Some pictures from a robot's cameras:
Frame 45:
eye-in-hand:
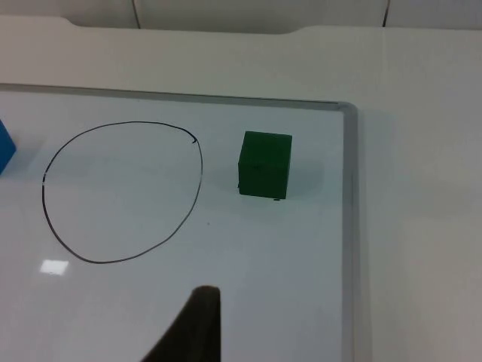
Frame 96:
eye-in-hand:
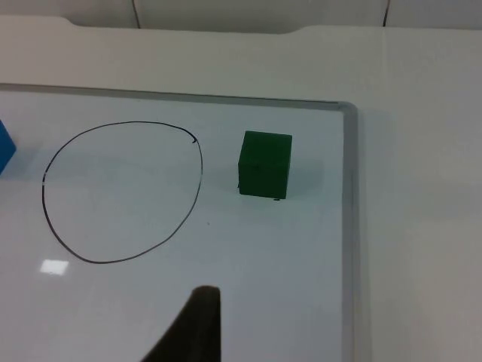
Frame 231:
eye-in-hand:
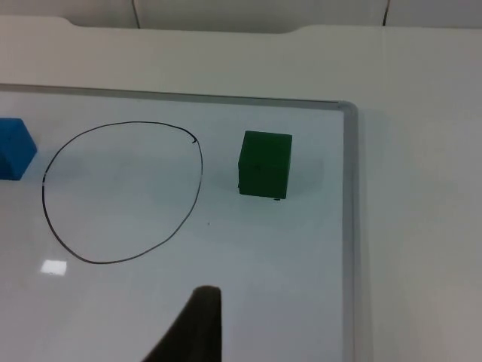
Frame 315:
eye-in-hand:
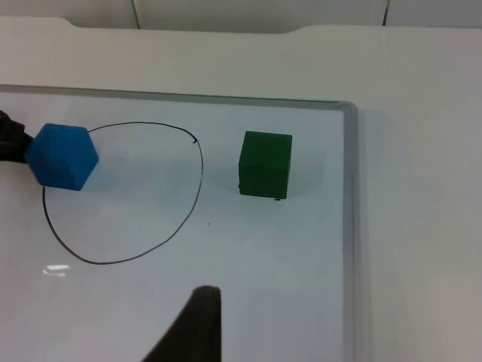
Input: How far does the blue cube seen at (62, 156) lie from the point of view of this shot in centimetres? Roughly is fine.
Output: approx. 46 centimetres
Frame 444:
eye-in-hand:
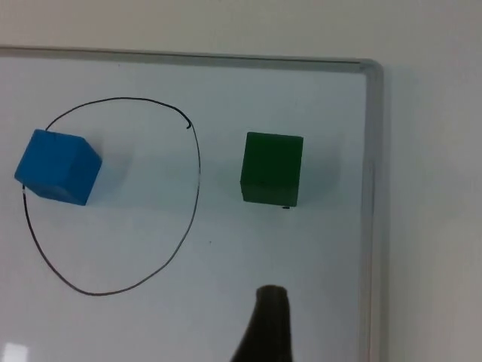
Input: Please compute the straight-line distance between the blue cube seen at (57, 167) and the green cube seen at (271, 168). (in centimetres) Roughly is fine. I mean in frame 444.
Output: approx. 19 centimetres
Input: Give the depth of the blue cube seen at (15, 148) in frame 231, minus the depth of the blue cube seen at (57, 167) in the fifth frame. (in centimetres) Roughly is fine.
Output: 10 centimetres
